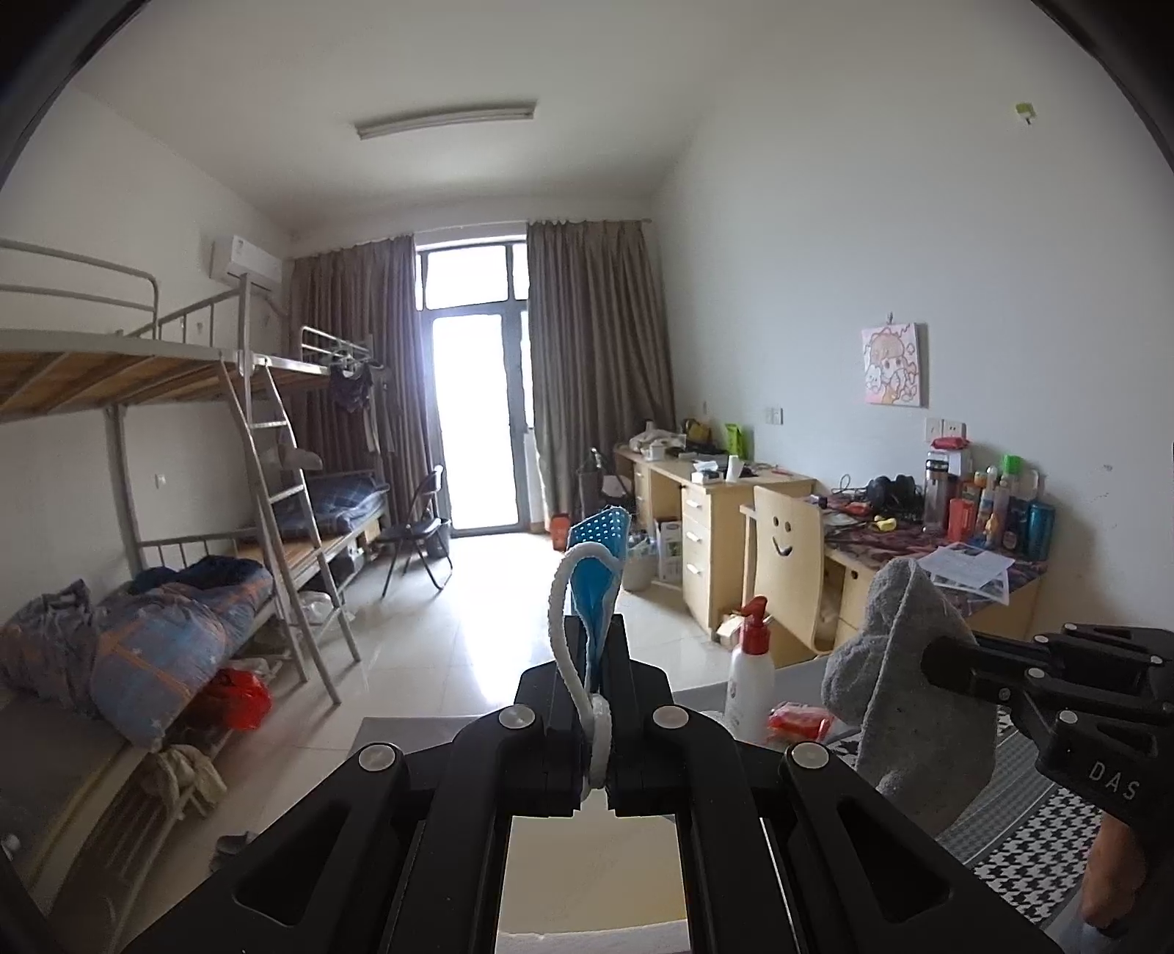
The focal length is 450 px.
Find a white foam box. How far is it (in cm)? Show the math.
Position in the image: (670, 568)
Opposite edges: (669, 521), (670, 582)
Apparent span = √((670 − 669)² + (582 − 521)²) = 61 px
True span ≈ 36.6 cm
Distance = focal length × true span / apparent span = 450 × 36.6 / 61 = 270.0 cm
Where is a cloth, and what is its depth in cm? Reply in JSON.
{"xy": [927, 740], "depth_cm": 11.7}
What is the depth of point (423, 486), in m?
2.757
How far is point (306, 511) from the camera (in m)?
1.739
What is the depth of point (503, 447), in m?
3.830
